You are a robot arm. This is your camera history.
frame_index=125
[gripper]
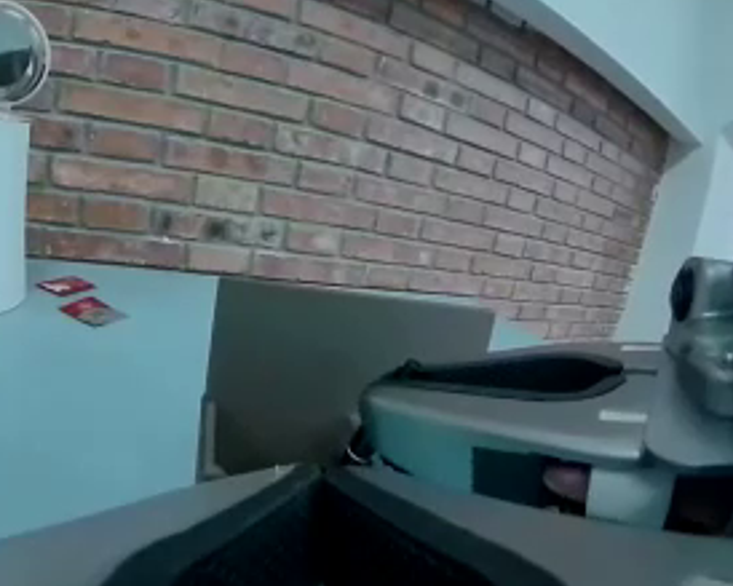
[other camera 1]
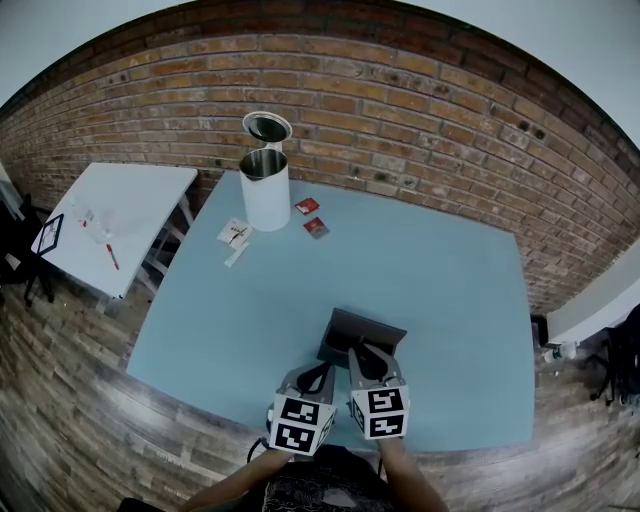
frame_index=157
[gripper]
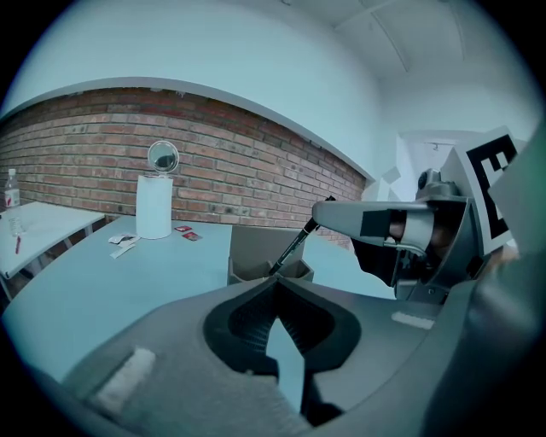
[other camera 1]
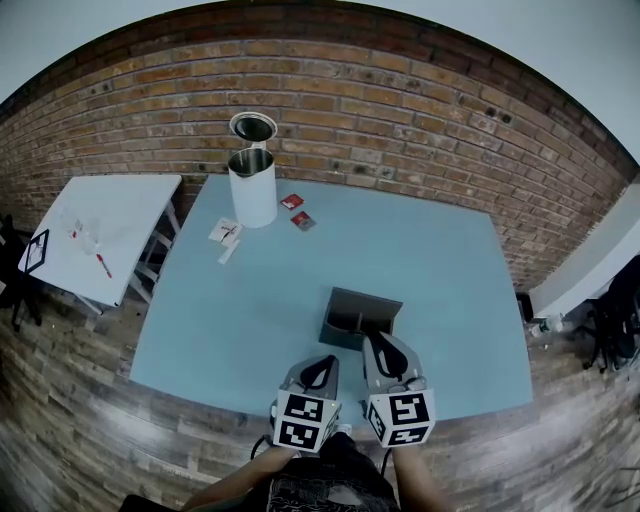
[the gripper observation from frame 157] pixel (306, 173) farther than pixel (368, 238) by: 80.6 cm.
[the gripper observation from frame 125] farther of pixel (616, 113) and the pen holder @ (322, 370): Pixel (616, 113).
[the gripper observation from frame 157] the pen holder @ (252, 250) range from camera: 22.9 cm.
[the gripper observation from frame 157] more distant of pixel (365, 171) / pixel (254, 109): Pixel (365, 171).
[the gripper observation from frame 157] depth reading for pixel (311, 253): 56.2 cm.
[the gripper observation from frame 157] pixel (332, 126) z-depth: 74.1 cm.
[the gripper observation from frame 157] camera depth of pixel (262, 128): 66.6 cm.
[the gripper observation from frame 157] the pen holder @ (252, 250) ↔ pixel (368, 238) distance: 18.9 cm.
